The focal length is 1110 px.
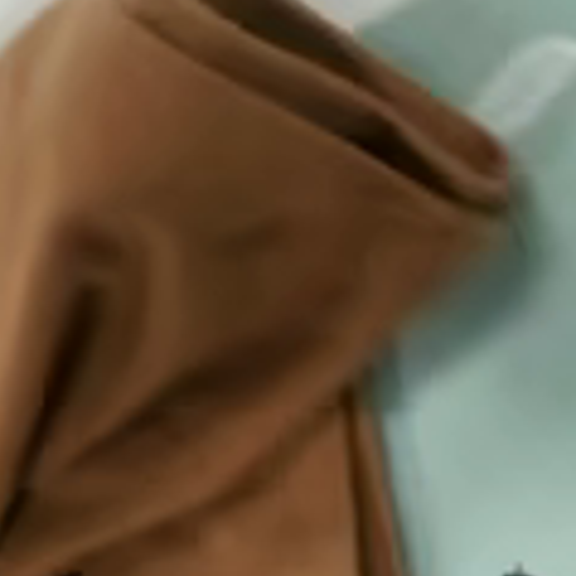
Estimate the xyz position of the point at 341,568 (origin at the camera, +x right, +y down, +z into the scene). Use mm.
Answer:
(11, 58, 225)

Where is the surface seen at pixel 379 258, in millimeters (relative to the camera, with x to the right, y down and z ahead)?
(16, -5, 195)

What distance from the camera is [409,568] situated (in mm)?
219

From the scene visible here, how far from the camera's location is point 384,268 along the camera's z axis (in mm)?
196

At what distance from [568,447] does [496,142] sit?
5.3cm

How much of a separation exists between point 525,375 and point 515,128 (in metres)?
0.042

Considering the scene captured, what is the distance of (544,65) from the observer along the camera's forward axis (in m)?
0.173

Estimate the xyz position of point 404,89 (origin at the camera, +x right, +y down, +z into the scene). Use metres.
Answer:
(0.019, -0.032, 0.185)

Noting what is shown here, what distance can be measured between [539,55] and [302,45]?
0.127 ft

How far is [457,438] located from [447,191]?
0.047m

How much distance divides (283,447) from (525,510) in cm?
5.1

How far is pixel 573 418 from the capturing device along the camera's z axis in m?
0.186

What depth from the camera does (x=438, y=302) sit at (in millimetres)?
197

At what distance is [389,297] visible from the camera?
0.651 ft

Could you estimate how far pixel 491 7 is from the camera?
0.574 feet

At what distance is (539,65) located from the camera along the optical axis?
0.173m

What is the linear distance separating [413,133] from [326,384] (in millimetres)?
53

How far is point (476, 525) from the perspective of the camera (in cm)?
20.6
